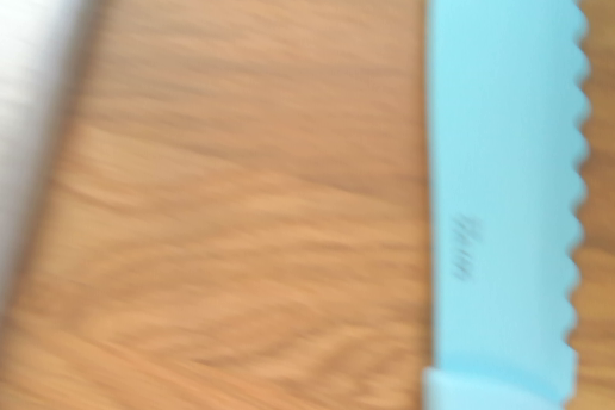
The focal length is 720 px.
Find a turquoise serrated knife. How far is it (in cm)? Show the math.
Position in the image: (508, 68)
Opposite edges: (433, 221), (579, 224)
Apparent size = √((579 - 433)² + (224 - 221)²) = 146 px
True size ≈ 3.6 cm
Distance = focal length · true size / apparent size = 720 · 3.6 / 146 = 17.8 cm
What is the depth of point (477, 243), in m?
0.179
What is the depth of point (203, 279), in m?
0.182
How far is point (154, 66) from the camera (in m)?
0.181
